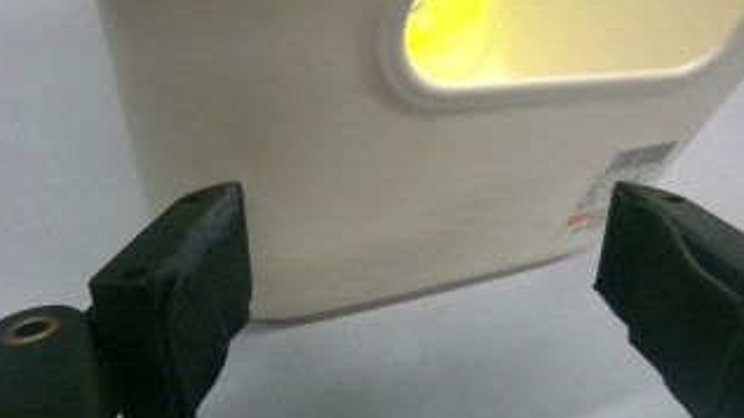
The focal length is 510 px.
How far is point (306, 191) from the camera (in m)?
0.104
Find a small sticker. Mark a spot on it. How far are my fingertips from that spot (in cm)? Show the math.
Where the fingertips would meet: at (412, 213), depth ≈ 10.8 cm
Small sticker: at (632, 167), depth ≈ 14.3 cm
Ahead = object depth - fingertip depth = 14.3 - 10.8 = 3.5 cm
Right of the fingertips ≈ 6.3 cm
Down from the fingertips ≈ -1.4 cm
Total distance = √(ahead² + right² + down²) = √(3.5² + 6.3² + (-1.4)²) = 7.3 cm
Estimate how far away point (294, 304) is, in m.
0.140
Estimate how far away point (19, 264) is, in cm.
15.0
